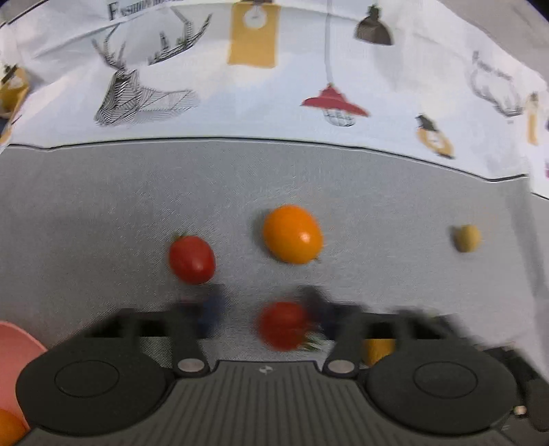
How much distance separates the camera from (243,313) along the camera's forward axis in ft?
0.520

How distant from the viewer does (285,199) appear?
0.653ft

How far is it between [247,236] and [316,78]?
0.225 meters

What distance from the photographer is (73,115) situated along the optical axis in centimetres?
21.8

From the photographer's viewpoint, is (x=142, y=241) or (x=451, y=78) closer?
(x=142, y=241)

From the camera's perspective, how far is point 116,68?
24.9 cm

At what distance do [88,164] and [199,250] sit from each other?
156 mm

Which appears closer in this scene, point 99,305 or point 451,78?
point 99,305

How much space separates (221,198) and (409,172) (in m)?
0.188

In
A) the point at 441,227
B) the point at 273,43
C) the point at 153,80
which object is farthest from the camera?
the point at 273,43

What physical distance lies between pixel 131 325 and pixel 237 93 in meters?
0.251

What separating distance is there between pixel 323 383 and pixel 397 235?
0.570 ft

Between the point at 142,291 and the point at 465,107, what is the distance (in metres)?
0.491

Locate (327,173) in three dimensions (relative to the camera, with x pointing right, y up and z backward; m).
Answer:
(0.052, 0.049, -0.215)

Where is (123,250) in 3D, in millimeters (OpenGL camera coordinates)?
(-107, -15, -167)

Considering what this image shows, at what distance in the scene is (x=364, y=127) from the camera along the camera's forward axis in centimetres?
25.0

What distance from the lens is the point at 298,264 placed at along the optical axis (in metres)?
0.168

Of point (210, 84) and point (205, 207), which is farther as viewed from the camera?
point (210, 84)

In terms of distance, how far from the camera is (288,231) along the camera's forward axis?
0.159 metres

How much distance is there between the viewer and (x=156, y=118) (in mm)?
226

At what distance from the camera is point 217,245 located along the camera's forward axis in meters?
0.177

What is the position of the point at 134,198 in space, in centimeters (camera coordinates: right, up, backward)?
(-10.9, 2.6, -18.6)

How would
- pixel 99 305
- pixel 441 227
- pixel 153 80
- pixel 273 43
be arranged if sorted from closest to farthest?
pixel 99 305 < pixel 441 227 < pixel 153 80 < pixel 273 43
